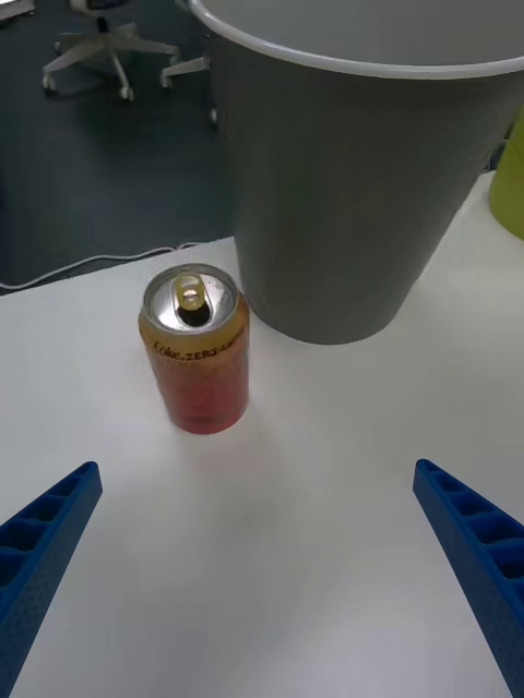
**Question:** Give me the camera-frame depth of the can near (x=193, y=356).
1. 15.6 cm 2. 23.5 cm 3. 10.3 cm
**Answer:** 2.

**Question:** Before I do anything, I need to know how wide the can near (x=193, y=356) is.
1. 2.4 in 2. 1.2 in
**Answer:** 1.

